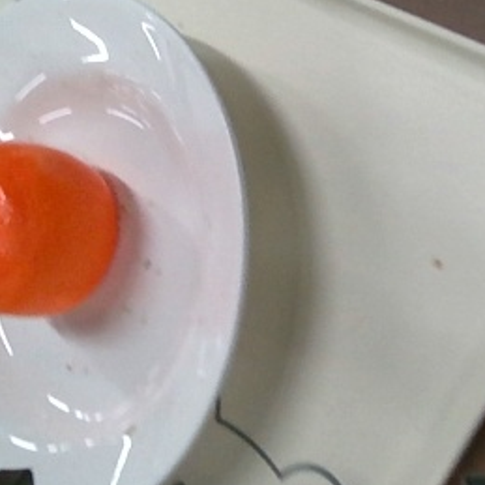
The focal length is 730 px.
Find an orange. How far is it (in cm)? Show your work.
Pixel: (25, 220)
Edge pixels: (18, 312), (31, 144)
Apparent size = √((31 - 18)² + (312 - 144)²) = 169 px
Actual size ≈ 6.5 cm
Distance = focal length × actual size / apparent size = 730 × 6.5 / 169 = 28.1 cm
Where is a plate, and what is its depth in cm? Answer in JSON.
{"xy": [92, 397], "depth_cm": 30.6}
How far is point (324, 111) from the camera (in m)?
0.265
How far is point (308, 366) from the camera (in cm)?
25.9
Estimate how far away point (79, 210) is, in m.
0.279
